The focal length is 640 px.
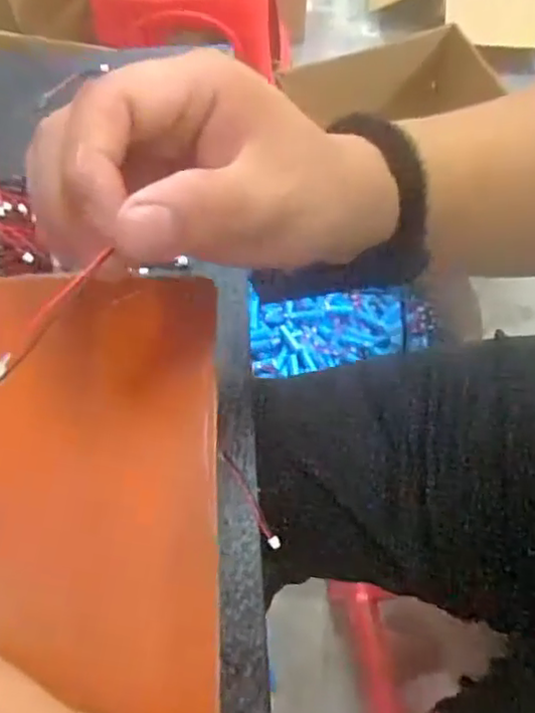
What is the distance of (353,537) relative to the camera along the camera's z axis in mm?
491

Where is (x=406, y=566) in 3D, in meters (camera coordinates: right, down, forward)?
(0.101, 0.154, 0.482)

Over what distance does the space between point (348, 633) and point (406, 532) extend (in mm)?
503

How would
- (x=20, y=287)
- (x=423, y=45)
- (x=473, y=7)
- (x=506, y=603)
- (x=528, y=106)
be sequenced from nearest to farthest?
(x=20, y=287) < (x=528, y=106) < (x=506, y=603) < (x=423, y=45) < (x=473, y=7)

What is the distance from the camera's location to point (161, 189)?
173mm

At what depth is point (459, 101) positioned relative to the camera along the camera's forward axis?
121.7cm

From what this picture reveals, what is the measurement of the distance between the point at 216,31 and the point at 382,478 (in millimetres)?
825

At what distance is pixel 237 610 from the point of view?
308 mm

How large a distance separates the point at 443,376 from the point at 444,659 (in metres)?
0.576

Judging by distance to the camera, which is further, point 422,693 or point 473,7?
point 473,7

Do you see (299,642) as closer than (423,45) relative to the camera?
Yes

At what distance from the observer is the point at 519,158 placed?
0.321 metres

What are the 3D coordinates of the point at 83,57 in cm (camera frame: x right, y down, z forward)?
(-26.4, -42.8, 88.9)

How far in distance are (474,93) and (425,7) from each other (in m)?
0.301

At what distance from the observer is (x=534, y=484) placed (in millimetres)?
478

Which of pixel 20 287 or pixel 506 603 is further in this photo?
pixel 506 603

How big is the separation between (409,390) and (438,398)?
0.073 ft

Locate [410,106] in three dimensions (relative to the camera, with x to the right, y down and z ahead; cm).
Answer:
(26.0, -46.0, 118.9)

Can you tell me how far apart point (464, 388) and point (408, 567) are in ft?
0.457

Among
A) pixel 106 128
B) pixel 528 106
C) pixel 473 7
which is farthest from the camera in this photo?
pixel 473 7

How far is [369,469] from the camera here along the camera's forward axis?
0.503 m

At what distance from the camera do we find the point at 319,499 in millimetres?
501

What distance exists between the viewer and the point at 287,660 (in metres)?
0.893
